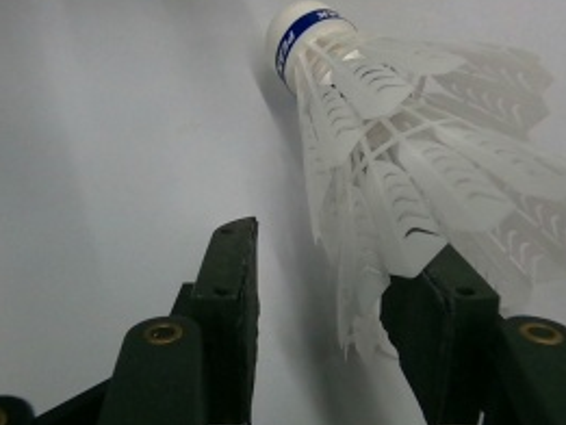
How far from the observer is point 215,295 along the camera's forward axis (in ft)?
0.24

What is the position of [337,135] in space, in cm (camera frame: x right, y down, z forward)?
(1.0, -1.3, 8.3)

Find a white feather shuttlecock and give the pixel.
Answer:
[408, 131]

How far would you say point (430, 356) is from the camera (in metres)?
0.07

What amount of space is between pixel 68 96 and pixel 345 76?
100 mm

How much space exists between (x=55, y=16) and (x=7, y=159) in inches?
2.35

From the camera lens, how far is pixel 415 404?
11.6cm

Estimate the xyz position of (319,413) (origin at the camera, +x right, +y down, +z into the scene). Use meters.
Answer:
(0.009, 0.049, 0.113)

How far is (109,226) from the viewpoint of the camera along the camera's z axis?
132 mm

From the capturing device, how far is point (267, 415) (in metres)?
0.11

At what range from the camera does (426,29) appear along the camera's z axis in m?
0.17

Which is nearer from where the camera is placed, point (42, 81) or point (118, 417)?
point (118, 417)

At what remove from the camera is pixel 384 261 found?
77 millimetres

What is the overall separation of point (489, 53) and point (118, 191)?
13.4 centimetres

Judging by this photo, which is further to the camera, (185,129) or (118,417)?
(185,129)

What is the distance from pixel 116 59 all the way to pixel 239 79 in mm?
42

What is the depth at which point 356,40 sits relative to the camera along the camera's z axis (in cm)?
10.5

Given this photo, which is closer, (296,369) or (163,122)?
(296,369)
